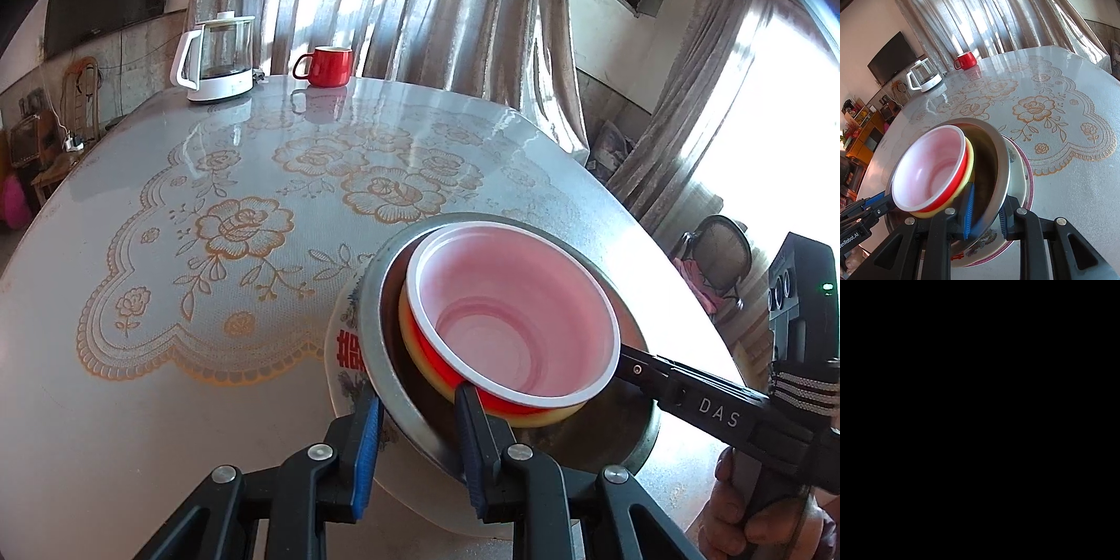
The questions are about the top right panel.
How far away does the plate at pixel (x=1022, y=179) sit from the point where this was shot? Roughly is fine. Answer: 12 centimeters
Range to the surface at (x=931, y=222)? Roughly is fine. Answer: 6 centimeters
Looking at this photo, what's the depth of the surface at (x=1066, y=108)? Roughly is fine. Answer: 21 centimeters
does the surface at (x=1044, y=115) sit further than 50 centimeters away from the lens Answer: no
